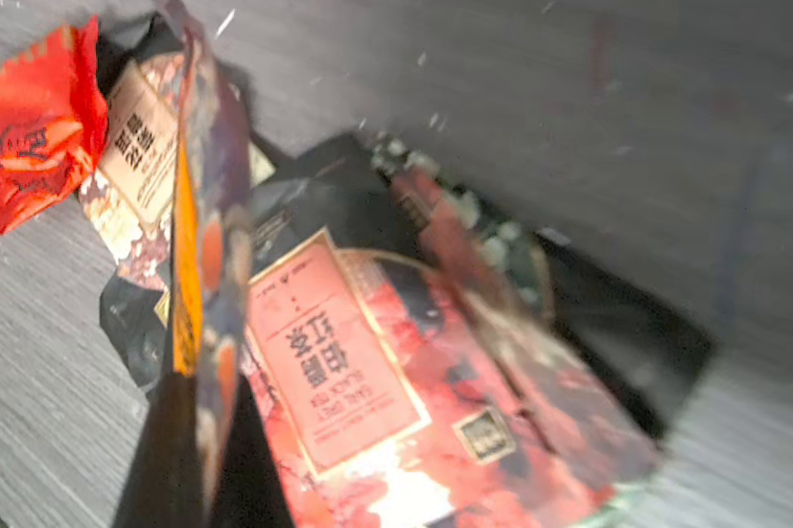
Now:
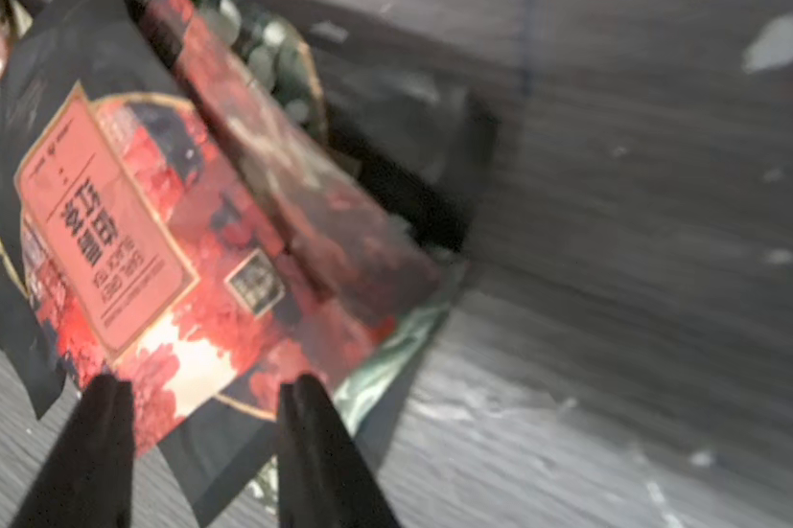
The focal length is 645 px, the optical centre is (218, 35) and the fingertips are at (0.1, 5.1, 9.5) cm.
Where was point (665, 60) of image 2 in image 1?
out of view
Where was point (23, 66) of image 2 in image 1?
[264, 202]
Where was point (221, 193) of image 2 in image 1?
[460, 353]
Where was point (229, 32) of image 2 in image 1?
[469, 219]
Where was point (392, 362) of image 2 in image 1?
[589, 525]
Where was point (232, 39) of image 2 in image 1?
[471, 225]
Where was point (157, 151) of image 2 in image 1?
[400, 305]
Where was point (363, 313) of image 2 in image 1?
[586, 479]
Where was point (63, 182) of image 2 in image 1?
[295, 309]
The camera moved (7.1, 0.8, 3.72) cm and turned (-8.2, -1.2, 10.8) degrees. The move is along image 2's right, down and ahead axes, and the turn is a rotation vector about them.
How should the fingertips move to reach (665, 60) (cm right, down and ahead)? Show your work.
In image 1: out of view, so can't triangulate
Depth ~ 9.9 cm
Right of the camera = (x - centre x) * depth / focal length = (665 - 218) * 9.9 / 645 = 6.9 cm
Down from the camera = (y - centre y) * depth / focal length = (60 - 35) * 9.9 / 645 = 0.4 cm
From the fingertips = (right, down, depth) - fingertips = (6.9, 0.4, 9.9) - (0.1, 5.1, 9.5) = (6.8, -4.7, 0.4) cm
Between the fingers? no
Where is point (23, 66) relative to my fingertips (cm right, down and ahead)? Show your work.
In image 1: (264, 202)
Lens distortion: small
Corrected for the turn = (264, 202) rotated by (8.2, 1.2, -10.8) degrees = (297, 95)
Parallax in x = 297 - 23 = 274 px
Pixels from centre = 297 - 218 = 79 px
Depth = (focal length * move right - pixels from centre * move ahead) / parallax = (645 * 7.1 - 79 * 3.72) / 274 = (4579.5 - 293.88) / 274 = 4285.62 / 274 = 15.6 cm
Right of the camera = (x - centre x) * depth / focal length = (23 - 218) * 15.6 / 645 = -4.7 cm
Down from the camera = (y - centre y) * depth / focal length = (66 - 35) * 15.6 / 645 = 0.7 cm
From the fingertips = (right, down, depth) - fingertips = (-4.7, 0.7, 15.6) - (0.1, 5.1, 9.5) = (-4.8, -4.4, 6.1) cm
Between the fingers? no
